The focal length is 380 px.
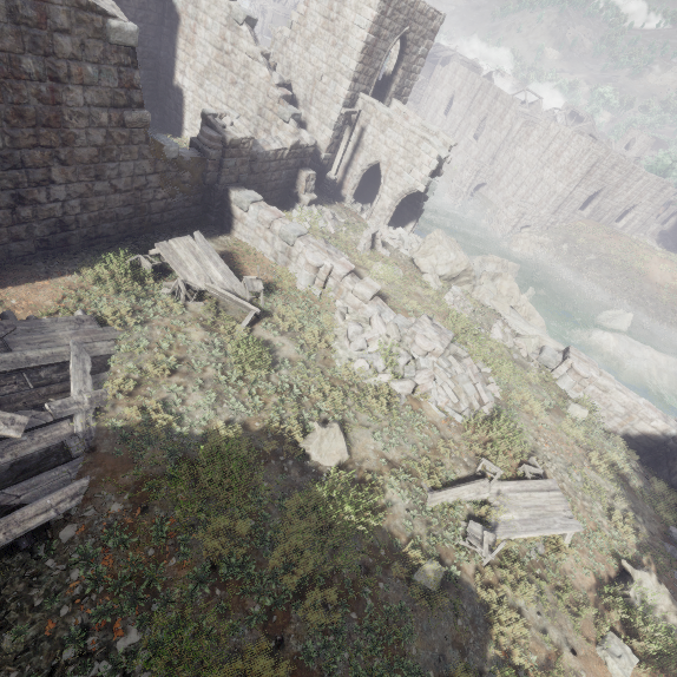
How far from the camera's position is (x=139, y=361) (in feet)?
29.9

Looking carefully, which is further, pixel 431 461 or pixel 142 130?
pixel 142 130

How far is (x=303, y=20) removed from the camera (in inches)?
776

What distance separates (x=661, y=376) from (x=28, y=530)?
107ft

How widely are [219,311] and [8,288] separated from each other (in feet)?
16.4

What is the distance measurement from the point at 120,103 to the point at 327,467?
34.3 ft

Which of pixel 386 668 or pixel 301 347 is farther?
pixel 301 347

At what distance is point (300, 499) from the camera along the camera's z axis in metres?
7.72

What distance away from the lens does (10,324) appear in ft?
24.9

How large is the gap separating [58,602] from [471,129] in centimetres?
5648

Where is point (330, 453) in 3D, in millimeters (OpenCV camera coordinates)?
(-171, 2679, 8834)

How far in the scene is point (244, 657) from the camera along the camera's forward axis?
226 inches

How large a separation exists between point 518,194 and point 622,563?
41.1 m

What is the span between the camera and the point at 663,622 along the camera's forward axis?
7.86m

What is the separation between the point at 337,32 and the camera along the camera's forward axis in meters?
18.7

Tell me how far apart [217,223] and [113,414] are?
9426mm

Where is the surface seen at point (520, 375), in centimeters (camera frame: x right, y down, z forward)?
(686, 139, 1412)

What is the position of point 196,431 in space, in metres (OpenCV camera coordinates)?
(-3.09, 2.01, 8.28)

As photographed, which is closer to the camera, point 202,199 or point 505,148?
point 202,199

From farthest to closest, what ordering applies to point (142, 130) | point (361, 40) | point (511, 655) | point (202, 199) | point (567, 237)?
point (567, 237) → point (361, 40) → point (202, 199) → point (142, 130) → point (511, 655)

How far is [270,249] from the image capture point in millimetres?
14206

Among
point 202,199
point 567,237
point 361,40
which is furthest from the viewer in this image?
point 567,237

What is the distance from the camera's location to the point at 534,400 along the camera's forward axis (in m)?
13.3
